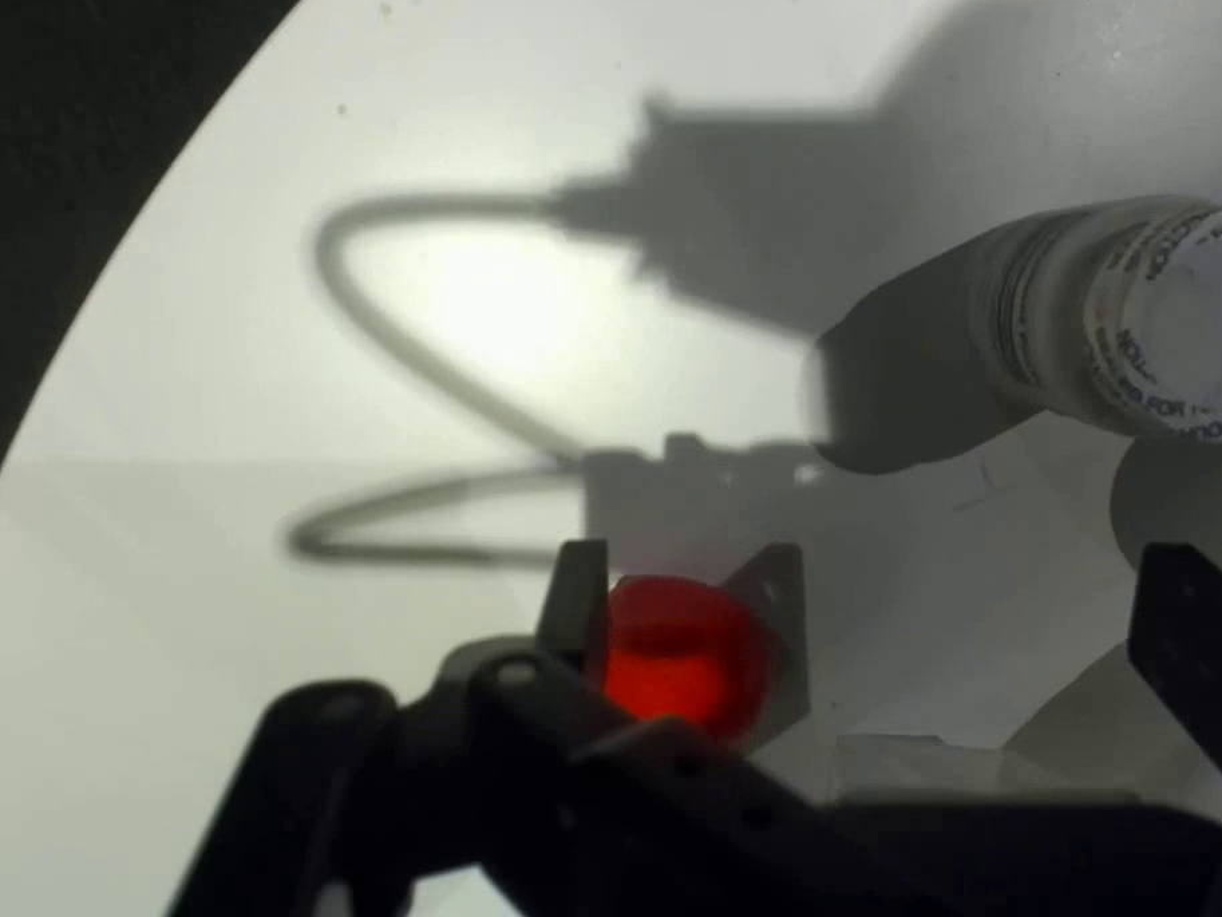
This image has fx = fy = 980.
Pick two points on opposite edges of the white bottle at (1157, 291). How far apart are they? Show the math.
Actual span ~ 4.2 cm
Endpoints: (1145, 434), (1166, 197)
Apparent span = sqrt((1166 - 1145)**2 + (434 - 197)**2) = 238 px
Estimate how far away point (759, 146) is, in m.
0.24
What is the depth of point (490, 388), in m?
0.25
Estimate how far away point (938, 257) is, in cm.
24.4
